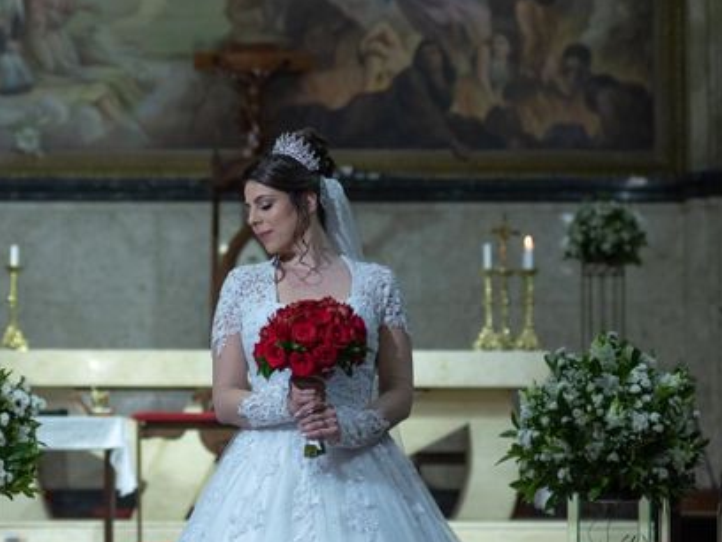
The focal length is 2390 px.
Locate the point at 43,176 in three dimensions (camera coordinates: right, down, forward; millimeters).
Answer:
(-2550, -759, 19100)

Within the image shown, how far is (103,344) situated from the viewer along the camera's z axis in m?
19.1

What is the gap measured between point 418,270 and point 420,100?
138 centimetres

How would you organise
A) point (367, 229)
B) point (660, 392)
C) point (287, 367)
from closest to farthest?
point (287, 367)
point (660, 392)
point (367, 229)

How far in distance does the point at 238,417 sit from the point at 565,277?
12.2 metres

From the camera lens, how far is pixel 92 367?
1561cm

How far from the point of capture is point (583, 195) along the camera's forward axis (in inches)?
760

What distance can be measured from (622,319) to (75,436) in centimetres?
641

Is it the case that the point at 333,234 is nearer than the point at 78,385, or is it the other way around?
the point at 333,234

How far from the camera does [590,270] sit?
19046 mm

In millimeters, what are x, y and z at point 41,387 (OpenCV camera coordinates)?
(-2118, 769, 15801)

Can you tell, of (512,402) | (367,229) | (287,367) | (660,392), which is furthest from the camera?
(367,229)

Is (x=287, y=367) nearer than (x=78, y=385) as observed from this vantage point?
Yes

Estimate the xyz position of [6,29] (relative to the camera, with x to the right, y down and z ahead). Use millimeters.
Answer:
(-2883, -1963, 19297)

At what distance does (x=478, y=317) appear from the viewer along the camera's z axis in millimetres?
19275

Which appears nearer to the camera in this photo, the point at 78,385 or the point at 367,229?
the point at 78,385

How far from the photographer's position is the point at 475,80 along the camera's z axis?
19483 mm

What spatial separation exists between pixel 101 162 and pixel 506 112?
10.9 feet

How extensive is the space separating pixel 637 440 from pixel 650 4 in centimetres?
1134

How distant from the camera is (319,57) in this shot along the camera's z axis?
19311mm

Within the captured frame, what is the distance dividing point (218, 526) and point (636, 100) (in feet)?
42.2

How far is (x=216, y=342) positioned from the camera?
24.3ft

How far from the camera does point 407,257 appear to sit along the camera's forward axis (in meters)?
19.3
